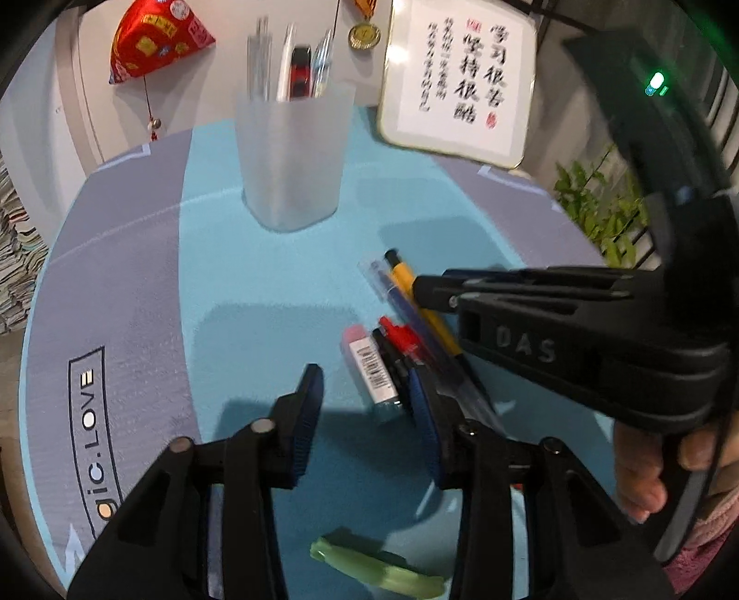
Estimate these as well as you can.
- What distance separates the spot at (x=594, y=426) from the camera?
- Approx. 136 millimeters
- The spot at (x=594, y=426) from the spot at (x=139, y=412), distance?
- Approx. 281 millimeters
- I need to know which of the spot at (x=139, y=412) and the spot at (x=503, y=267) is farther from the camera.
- The spot at (x=503, y=267)
